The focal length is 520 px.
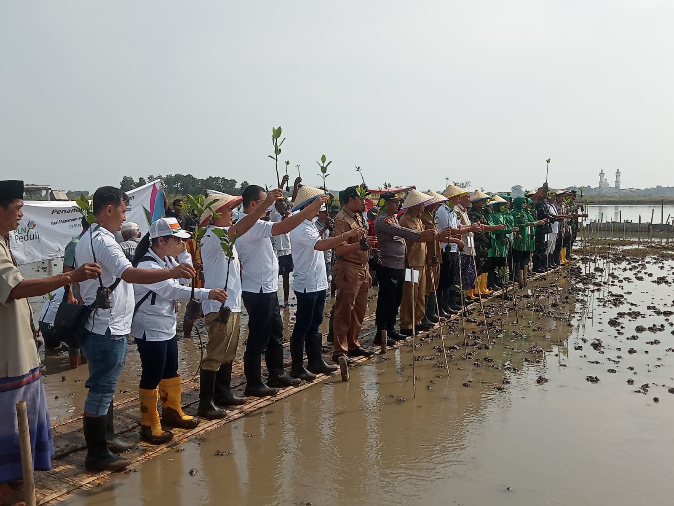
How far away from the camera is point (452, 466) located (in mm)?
3732

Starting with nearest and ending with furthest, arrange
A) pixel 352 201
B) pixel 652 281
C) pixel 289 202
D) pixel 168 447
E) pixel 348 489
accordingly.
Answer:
pixel 348 489 → pixel 168 447 → pixel 352 201 → pixel 289 202 → pixel 652 281

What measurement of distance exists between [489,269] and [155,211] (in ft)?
22.4

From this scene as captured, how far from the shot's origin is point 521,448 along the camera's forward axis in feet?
13.1

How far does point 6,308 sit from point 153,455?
1.65 m

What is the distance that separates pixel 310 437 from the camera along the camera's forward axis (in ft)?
14.0

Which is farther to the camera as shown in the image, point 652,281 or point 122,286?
point 652,281

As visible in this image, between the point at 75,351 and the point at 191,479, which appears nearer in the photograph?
the point at 191,479

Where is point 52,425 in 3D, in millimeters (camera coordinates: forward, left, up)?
(4457, 2459, -1488)

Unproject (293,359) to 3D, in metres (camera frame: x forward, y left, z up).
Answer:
(5.65, 0.47, -1.16)

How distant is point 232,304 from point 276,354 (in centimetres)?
102

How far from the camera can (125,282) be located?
3689 millimetres

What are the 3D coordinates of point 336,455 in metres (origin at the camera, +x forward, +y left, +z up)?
(3.94, 0.00, -1.54)

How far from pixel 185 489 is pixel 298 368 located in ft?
7.40

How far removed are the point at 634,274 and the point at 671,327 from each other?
233 inches

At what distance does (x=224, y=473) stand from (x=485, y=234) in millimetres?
7667

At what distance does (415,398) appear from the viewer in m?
5.09

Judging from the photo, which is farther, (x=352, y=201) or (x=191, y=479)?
(x=352, y=201)

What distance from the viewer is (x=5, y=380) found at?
9.56 feet

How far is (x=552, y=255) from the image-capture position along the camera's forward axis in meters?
14.5

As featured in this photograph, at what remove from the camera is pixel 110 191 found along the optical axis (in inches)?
144

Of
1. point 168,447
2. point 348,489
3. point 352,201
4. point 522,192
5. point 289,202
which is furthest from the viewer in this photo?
point 522,192

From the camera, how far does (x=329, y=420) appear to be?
460cm
